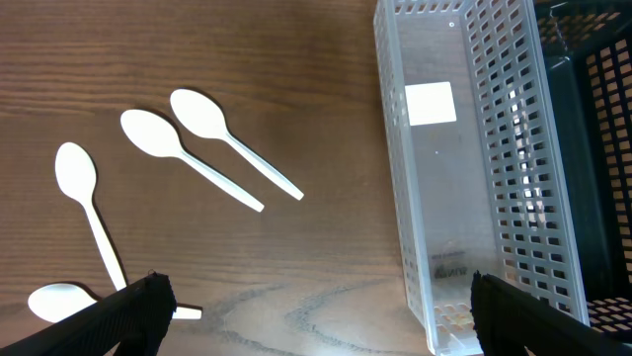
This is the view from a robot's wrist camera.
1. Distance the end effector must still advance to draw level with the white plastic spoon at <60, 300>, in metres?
The white plastic spoon at <60, 300>: 0.156 metres.
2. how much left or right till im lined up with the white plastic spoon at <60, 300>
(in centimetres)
About 25.3 centimetres to the left, I think.
